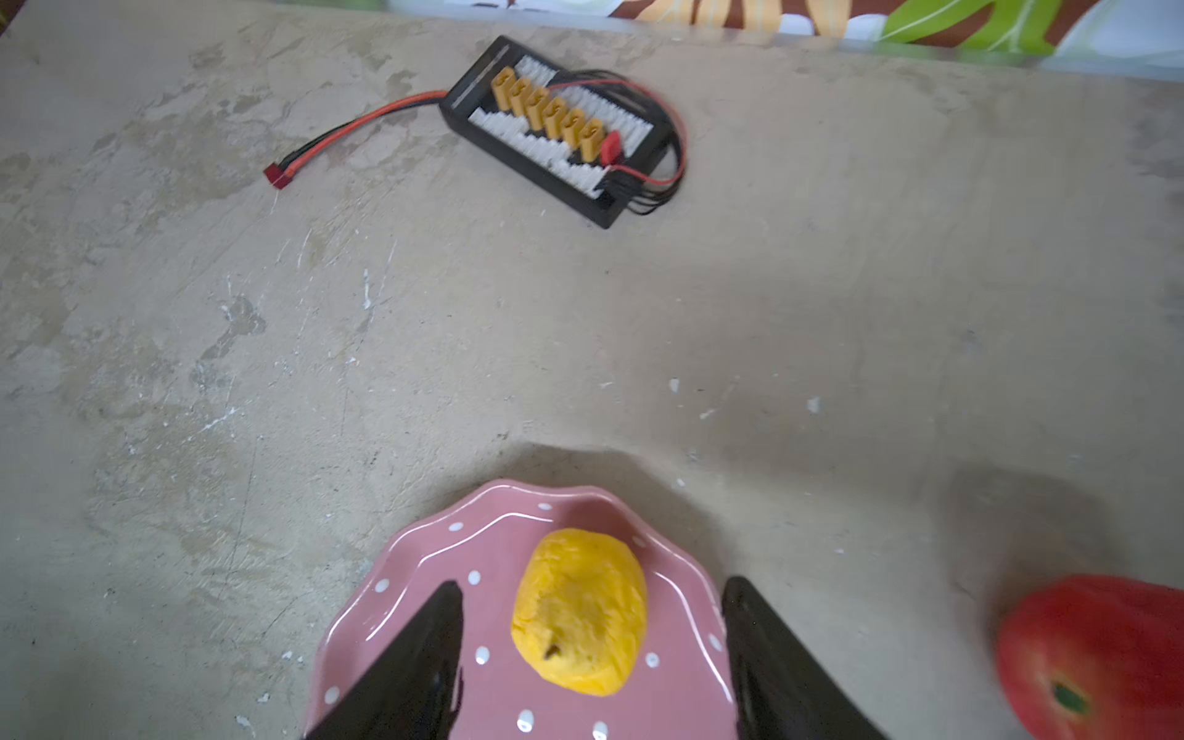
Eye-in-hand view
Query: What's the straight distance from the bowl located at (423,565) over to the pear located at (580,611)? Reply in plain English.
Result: Estimated: 0.096 m.
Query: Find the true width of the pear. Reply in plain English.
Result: About 0.051 m across.
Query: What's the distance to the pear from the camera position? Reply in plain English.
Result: I'd say 0.146 m.
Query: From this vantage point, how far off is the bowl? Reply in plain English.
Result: 0.202 m from the camera.
